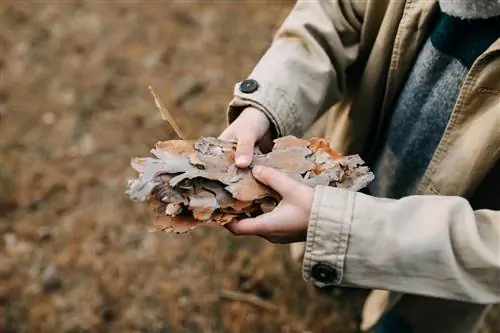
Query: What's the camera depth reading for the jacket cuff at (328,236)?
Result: Approximately 84.7 centimetres
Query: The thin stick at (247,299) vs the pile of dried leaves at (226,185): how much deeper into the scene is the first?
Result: Approximately 44.3 centimetres
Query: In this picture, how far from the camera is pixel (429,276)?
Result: Approximately 84.0 centimetres
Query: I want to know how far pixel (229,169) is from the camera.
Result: Approximately 91.8 centimetres
